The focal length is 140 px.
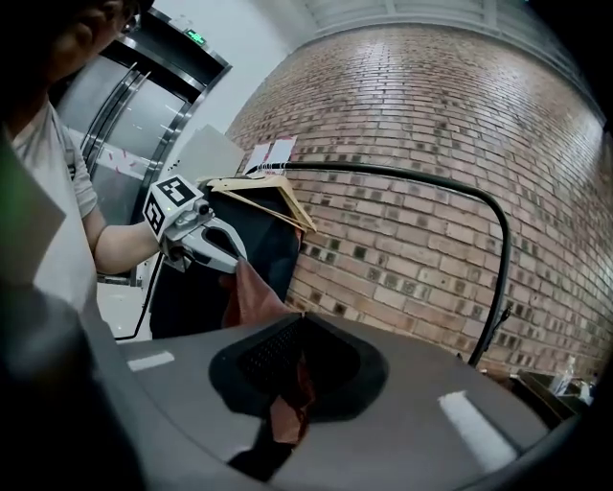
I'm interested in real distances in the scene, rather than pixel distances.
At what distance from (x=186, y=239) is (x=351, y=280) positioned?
543mm

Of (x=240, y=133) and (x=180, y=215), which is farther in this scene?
(x=240, y=133)

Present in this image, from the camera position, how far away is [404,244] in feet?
1.584

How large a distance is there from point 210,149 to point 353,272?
130.2 centimetres

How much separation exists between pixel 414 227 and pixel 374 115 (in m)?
0.679

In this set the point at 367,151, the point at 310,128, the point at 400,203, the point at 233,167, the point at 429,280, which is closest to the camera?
the point at 429,280

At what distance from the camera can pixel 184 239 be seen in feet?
0.596

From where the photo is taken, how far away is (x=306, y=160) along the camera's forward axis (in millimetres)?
781

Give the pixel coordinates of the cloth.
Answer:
(251, 295)

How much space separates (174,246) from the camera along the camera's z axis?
0.597 ft

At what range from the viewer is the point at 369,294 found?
51.2 cm

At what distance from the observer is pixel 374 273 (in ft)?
1.703

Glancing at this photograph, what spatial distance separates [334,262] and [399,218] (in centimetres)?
31.8

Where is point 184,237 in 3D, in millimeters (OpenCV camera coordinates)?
(-186, -9, 182)

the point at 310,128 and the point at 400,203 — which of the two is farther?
the point at 310,128

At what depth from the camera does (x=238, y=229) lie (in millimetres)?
480

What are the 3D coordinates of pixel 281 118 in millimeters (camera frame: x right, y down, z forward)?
(-219, -1071, 1008)

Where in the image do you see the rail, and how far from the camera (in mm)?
(403, 175), 333 mm

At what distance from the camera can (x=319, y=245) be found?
65.0 centimetres
